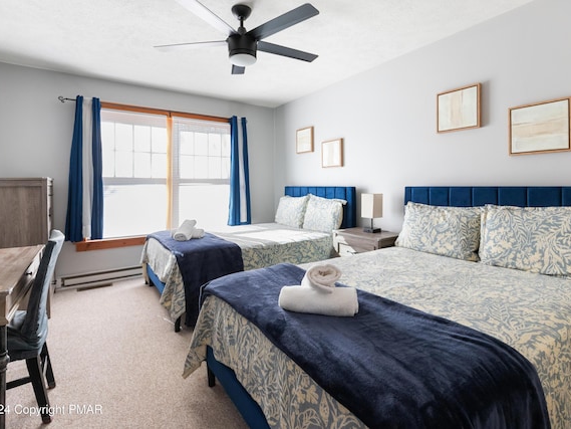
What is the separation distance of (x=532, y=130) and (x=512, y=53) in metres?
0.65

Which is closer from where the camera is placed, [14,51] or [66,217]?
[14,51]

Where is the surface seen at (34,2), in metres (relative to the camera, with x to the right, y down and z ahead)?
(-1.89, -1.60, 2.45)

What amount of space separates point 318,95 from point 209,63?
167 cm

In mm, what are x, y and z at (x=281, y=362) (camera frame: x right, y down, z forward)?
(-14, 552, 1185)

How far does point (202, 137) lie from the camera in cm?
491

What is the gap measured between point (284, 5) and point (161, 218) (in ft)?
11.0

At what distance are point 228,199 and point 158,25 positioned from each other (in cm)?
280

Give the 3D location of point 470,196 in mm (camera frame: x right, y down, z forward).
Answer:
(1605, -158, 2691)

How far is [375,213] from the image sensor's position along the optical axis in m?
3.40

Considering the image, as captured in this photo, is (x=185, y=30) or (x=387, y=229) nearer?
(x=185, y=30)

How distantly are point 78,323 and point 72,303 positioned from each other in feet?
1.99

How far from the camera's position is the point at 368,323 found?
4.16 ft

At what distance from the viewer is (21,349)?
159 cm

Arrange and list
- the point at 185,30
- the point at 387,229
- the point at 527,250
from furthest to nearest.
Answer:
the point at 387,229, the point at 185,30, the point at 527,250

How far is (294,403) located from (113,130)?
4.32 metres

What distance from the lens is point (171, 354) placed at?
239 centimetres

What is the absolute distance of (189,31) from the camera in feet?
9.34

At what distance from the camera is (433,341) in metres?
1.09

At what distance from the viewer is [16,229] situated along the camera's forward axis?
3086 mm

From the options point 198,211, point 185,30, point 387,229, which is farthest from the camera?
point 198,211

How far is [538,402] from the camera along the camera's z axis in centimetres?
97
